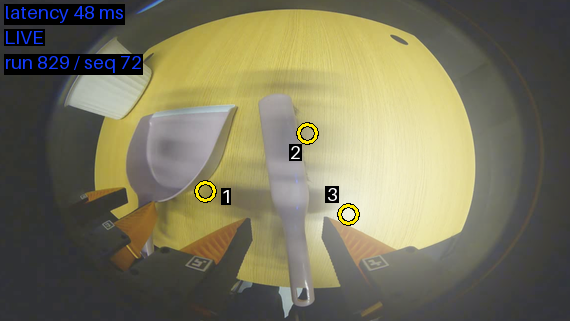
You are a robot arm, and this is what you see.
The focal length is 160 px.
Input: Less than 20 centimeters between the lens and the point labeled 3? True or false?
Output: True
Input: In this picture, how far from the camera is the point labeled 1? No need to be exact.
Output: That's 18 centimeters.
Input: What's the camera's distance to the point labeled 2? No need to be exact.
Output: Estimated at 18 centimeters.
